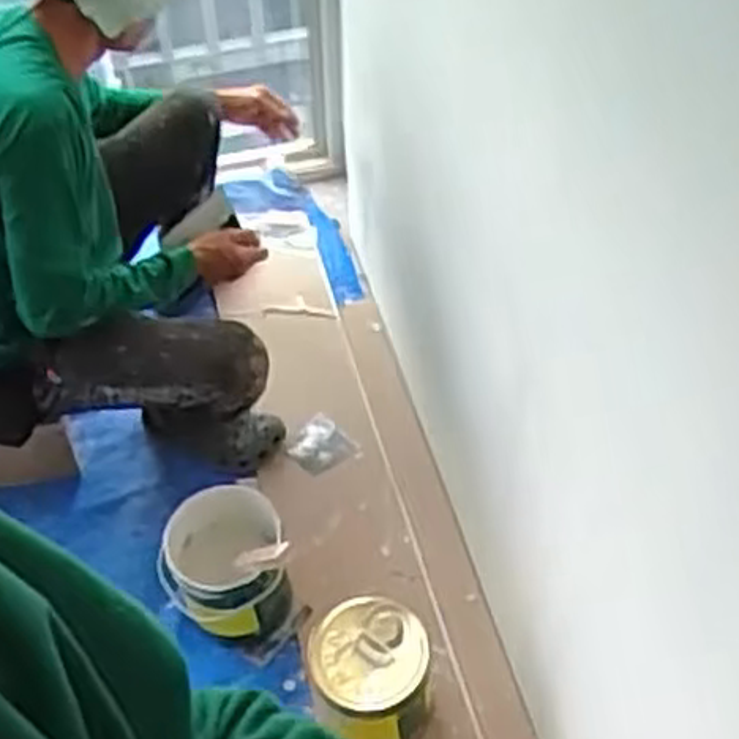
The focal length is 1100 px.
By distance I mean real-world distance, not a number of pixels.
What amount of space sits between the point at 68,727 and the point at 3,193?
1.186 metres

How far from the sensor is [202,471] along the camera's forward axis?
1.900 meters

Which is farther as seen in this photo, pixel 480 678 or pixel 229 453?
pixel 229 453

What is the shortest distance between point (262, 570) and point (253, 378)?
264 millimetres

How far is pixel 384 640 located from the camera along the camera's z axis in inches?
58.44

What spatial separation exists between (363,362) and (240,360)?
450 millimetres

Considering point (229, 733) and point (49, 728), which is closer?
point (49, 728)

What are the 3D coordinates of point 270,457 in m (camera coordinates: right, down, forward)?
(-0.166, 0.146, 1.880)

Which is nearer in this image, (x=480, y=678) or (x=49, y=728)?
(x=49, y=728)

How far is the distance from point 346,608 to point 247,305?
0.717 metres

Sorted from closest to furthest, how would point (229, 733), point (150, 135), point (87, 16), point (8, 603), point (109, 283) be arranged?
point (8, 603), point (229, 733), point (87, 16), point (109, 283), point (150, 135)

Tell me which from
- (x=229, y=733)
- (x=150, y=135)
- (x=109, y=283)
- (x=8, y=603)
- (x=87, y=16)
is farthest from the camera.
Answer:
(x=150, y=135)

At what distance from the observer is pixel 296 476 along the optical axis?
185.9 centimetres

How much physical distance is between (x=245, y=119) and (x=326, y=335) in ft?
1.345

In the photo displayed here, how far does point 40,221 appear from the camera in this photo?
1410mm

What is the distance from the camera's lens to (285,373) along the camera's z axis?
1.943m

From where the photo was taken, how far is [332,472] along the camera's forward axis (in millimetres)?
1851

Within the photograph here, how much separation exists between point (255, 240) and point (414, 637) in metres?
0.616

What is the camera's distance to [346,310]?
80.16 inches

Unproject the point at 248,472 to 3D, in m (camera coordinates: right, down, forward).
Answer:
(-0.205, 0.174, 1.898)

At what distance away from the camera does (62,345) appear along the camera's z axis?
5.016 ft

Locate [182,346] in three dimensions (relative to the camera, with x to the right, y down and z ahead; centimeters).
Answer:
(-25.4, -3.2, 150.2)

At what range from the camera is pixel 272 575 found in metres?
1.550
